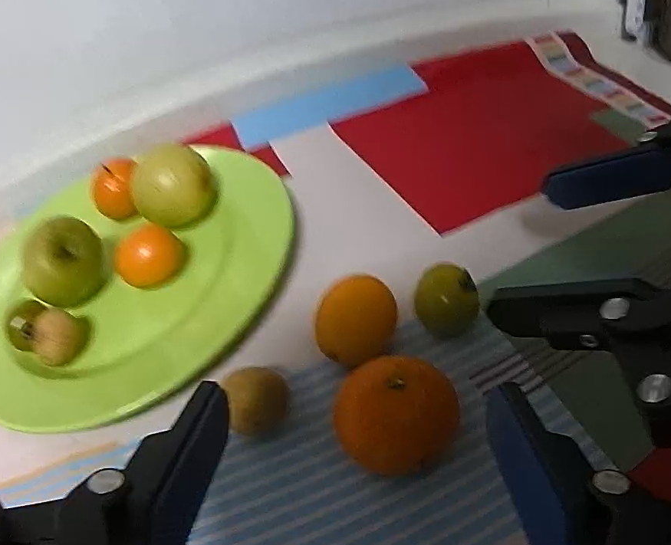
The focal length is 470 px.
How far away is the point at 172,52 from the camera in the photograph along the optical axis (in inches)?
12.29

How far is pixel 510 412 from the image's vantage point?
0.329 feet

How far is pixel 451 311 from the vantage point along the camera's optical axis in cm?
18.1

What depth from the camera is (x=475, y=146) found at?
0.296 meters

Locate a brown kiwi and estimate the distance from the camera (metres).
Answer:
(254, 399), 0.161 metres

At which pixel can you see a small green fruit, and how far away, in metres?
(445, 300), 0.180 metres

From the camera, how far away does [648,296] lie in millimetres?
95

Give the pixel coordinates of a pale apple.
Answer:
[173,184]

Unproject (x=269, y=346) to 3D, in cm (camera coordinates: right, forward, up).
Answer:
(-2.9, 20.4, -3.3)

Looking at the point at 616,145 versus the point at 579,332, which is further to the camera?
the point at 616,145

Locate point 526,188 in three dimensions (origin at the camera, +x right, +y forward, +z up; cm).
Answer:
(11.2, 25.7, 4.9)

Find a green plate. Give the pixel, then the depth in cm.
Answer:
(240, 275), 22.0 cm

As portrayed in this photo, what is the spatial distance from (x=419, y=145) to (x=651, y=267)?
168 mm

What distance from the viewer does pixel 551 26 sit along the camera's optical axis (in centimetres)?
40.5

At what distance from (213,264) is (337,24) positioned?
23.6cm

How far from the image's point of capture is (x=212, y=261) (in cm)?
24.2

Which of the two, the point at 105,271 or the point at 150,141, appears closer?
the point at 105,271

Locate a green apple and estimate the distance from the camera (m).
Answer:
(61, 258), 0.214 m

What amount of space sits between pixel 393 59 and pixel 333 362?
0.935ft

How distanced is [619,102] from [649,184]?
0.813 ft

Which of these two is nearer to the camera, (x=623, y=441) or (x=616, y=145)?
(x=623, y=441)

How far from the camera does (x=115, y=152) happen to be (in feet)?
1.067
